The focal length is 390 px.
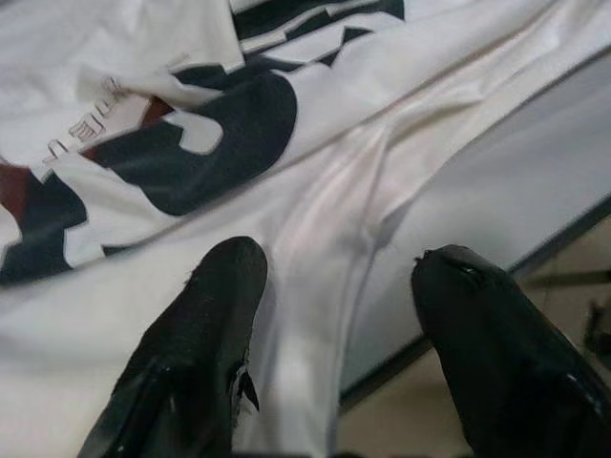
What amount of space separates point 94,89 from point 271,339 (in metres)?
0.19

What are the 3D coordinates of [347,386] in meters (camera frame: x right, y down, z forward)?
(0.009, 0.040, 0.099)

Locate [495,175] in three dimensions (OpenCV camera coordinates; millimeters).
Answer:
(57, -17, 120)

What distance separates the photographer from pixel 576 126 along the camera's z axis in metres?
0.12

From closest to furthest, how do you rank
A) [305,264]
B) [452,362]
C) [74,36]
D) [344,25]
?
[452,362] < [305,264] < [344,25] < [74,36]

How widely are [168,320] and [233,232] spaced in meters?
0.06

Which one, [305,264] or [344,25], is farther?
[344,25]

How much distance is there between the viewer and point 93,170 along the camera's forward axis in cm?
16.0

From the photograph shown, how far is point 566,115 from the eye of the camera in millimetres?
123

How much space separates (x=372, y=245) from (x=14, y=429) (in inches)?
4.17

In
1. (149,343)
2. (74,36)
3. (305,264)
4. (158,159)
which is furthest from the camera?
(74,36)

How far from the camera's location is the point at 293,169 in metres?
0.13

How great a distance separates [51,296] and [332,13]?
0.568 ft

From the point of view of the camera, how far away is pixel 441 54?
0.15 meters

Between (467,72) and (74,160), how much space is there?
0.17m

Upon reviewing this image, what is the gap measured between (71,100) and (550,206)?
0.24 m

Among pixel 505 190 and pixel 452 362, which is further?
pixel 505 190

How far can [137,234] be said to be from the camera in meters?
0.13

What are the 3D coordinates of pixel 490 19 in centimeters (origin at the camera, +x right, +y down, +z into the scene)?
(7.2, -8.4, 15.6)

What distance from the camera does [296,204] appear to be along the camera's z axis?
0.417 feet

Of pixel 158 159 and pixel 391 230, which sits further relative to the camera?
pixel 158 159

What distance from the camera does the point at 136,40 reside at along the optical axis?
24.3 centimetres

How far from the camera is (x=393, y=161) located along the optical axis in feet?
0.42
